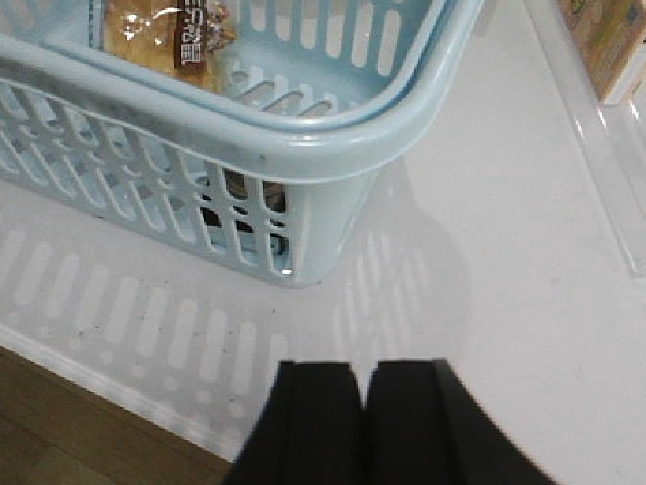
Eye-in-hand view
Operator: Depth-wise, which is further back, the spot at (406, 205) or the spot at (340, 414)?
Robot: the spot at (406, 205)
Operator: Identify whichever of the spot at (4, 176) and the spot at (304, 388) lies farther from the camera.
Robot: the spot at (4, 176)
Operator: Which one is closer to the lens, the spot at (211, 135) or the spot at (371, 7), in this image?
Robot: the spot at (211, 135)
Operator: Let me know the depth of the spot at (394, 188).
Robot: 45.0 centimetres
